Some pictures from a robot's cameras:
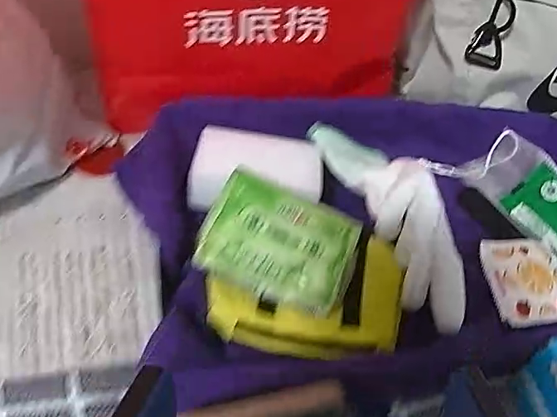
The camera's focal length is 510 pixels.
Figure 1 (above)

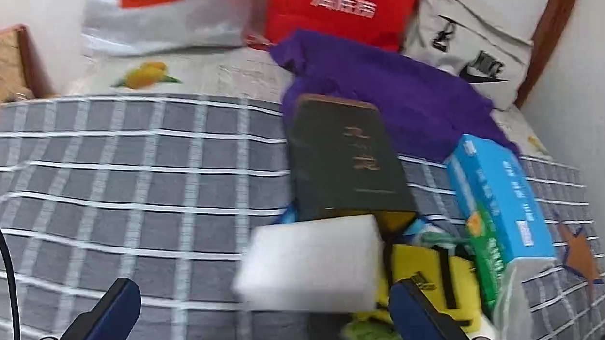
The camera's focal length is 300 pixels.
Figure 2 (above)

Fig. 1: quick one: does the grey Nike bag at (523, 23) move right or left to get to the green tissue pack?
Left

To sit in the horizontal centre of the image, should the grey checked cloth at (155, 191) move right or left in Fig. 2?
Right

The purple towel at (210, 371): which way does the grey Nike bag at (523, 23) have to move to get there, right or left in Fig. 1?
Left

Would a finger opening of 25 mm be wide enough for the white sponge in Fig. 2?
No

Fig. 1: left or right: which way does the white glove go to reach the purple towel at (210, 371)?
Left

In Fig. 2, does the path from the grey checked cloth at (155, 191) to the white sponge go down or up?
Down

